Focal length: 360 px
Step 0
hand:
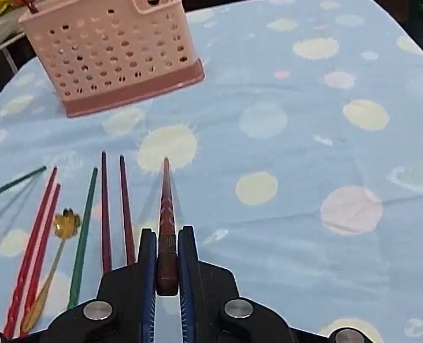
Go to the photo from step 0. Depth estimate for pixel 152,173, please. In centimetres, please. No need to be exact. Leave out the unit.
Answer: 33
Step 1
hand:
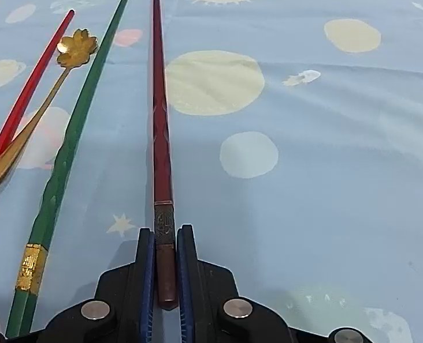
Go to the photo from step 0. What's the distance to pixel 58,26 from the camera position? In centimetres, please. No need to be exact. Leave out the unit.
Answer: 35
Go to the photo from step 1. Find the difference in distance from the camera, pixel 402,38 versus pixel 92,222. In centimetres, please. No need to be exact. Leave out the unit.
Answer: 5
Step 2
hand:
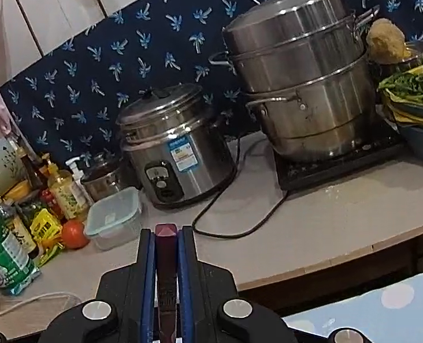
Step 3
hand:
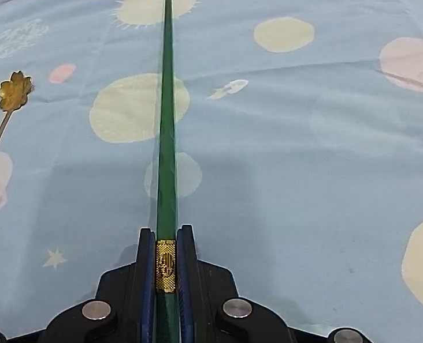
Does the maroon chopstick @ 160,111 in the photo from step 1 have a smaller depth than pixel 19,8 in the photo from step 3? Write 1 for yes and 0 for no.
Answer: 1
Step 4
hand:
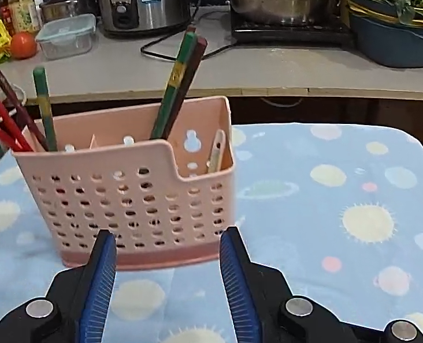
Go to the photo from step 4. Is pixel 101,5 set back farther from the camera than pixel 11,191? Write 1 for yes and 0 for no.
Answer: 1
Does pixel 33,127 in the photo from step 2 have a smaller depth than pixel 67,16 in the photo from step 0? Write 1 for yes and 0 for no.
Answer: 0
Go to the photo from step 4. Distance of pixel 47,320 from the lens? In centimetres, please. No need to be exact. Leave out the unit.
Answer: 7
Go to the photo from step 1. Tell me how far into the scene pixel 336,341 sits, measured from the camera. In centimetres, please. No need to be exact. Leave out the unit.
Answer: 7
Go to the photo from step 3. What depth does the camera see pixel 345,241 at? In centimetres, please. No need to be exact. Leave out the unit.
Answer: 12
